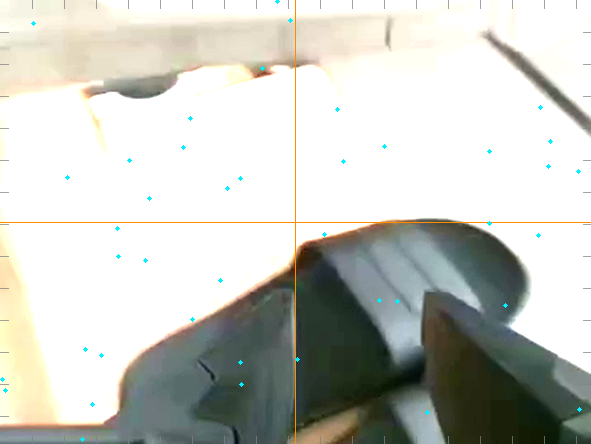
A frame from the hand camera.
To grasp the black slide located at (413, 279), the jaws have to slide right.
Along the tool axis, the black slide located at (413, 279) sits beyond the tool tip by 18.7 cm.
